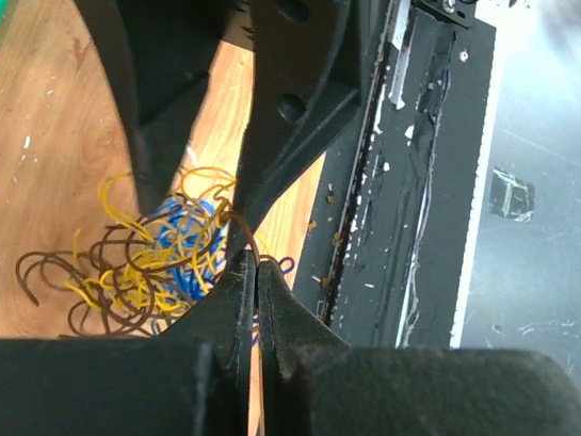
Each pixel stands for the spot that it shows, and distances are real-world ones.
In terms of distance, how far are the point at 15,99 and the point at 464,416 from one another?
338 mm

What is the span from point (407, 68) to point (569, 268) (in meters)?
0.263

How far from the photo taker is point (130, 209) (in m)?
0.314

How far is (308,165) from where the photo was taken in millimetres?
183

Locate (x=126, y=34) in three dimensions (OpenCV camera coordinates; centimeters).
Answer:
(-4.6, -5.1, 12.3)

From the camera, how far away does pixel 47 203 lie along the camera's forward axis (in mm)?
293

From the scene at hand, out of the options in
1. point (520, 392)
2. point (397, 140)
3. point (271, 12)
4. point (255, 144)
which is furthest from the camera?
point (397, 140)

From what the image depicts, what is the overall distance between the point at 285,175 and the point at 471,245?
31.1cm

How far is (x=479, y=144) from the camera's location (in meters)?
0.455

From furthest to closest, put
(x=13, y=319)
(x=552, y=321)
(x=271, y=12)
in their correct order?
(x=552, y=321) > (x=13, y=319) > (x=271, y=12)

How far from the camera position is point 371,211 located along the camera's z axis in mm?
399

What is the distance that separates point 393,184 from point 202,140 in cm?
17.4

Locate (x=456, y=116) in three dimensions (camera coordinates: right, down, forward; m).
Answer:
(0.157, -0.097, 0.448)

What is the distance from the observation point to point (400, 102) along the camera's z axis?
42.6 centimetres

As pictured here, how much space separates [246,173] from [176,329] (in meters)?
0.070

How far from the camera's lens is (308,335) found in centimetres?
8.5

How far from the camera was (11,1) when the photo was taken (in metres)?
0.297

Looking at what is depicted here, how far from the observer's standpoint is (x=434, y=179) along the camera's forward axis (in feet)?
1.403

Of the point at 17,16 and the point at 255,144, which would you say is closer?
the point at 255,144

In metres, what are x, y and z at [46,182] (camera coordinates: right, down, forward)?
(-0.163, -0.023, 0.294)

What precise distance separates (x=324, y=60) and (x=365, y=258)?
301mm

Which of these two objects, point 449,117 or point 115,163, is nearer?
point 115,163

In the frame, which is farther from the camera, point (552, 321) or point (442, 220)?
point (552, 321)
